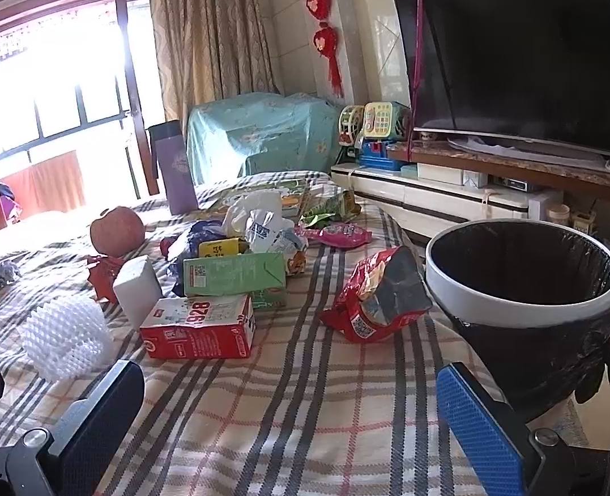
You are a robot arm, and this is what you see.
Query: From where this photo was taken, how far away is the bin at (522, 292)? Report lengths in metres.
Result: 0.37
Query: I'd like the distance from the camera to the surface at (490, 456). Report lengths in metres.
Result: 0.07
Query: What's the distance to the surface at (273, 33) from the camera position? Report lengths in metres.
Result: 2.59
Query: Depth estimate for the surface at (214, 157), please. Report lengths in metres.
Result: 2.13
